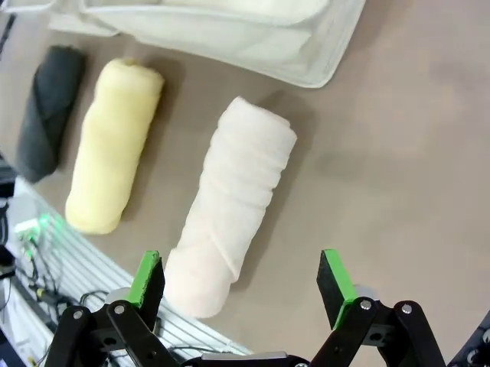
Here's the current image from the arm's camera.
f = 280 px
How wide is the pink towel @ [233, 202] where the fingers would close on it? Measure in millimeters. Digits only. 66
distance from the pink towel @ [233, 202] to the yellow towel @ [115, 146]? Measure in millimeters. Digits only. 160
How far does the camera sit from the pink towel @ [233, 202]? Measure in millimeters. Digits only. 245
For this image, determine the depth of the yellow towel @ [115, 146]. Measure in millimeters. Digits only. 294
